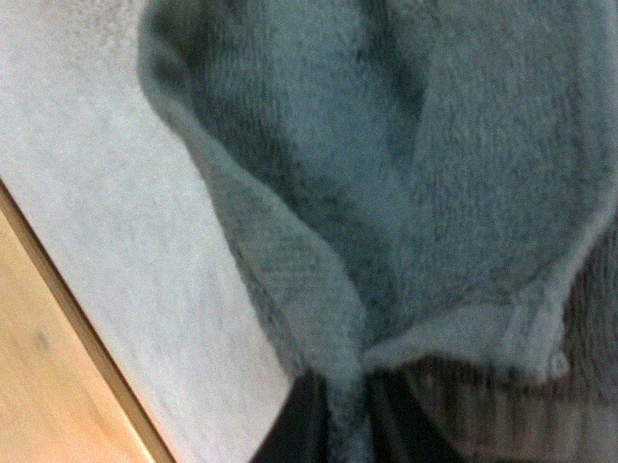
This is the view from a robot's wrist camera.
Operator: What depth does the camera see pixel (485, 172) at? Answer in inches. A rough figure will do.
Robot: 5 in
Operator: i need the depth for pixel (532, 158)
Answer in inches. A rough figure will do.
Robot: 5 in
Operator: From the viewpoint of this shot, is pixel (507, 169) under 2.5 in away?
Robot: no
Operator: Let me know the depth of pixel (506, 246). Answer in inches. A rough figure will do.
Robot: 5 in
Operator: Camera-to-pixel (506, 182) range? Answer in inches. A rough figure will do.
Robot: 5 in
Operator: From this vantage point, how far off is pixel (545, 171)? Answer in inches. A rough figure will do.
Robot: 5 in
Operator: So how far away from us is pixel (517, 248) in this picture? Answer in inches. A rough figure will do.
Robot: 5 in
